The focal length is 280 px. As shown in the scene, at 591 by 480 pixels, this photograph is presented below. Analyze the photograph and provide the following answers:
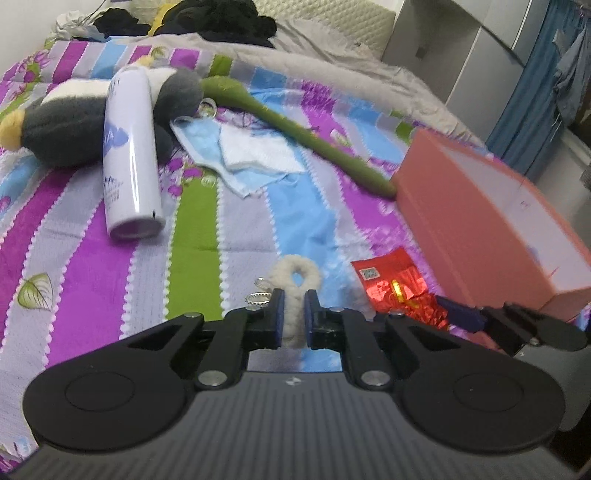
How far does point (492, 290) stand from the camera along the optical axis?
0.223 metres

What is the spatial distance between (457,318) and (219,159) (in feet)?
1.119

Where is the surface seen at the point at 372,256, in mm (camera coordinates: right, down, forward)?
(88, 27, 308)

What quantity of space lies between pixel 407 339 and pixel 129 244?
25.1 cm

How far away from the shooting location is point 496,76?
153.4 centimetres

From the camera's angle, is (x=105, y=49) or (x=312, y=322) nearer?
(x=312, y=322)

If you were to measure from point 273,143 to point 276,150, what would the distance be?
0.026 metres

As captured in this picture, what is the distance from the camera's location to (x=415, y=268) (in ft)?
0.796

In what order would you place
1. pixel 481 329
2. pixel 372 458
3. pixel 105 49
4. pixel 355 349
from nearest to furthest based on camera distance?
pixel 372 458
pixel 355 349
pixel 481 329
pixel 105 49

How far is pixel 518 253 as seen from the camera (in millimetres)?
196

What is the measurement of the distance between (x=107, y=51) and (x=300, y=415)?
796 mm

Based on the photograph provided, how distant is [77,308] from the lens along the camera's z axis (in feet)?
0.551

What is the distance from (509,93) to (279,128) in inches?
98.26

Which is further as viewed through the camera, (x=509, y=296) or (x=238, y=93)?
(x=238, y=93)

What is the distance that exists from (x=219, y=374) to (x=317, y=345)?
4.7 centimetres

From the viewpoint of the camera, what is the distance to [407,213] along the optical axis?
0.388 metres

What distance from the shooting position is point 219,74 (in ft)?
1.828

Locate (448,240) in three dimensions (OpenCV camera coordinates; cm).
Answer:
(18.7, 0.9, 30.0)

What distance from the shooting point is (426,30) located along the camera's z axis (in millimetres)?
1643

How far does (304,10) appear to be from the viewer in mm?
1445

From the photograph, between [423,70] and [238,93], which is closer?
[238,93]

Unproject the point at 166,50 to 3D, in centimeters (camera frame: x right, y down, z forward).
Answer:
(-30.6, -43.2, 50.0)

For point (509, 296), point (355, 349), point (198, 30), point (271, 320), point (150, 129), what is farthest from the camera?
point (198, 30)
